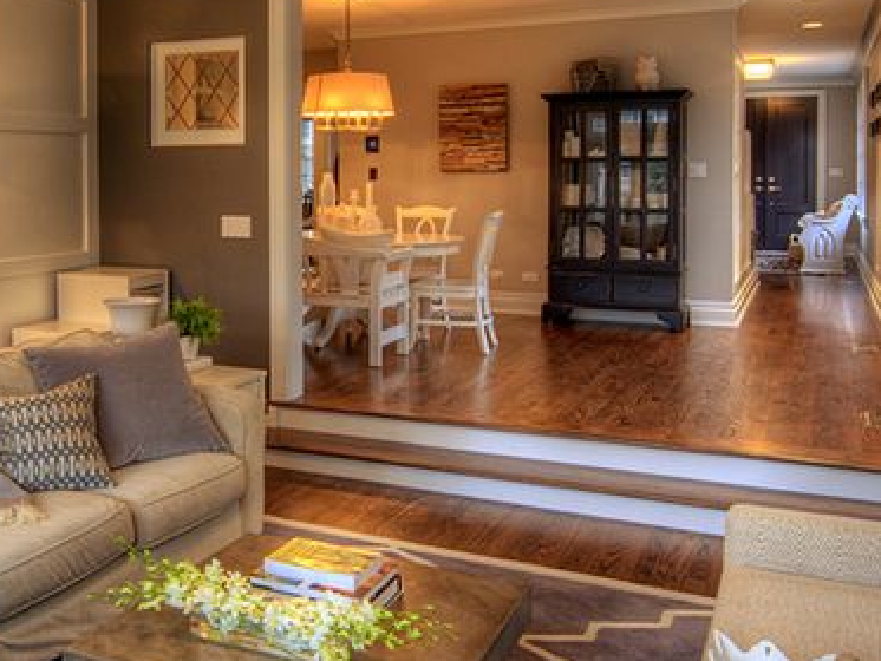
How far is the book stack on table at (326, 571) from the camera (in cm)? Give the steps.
Edges: (261, 562), (402, 580)
Actual size: about 35.9 cm
Size in pixels = sqrt((402 - 261)^2 + (580 - 562)^2) = 142 px
Focal length: about 1130 px
Distance from the camera = focal length * actual size / size in pixels = 1130 * 35.9 / 142 = 285.7 cm
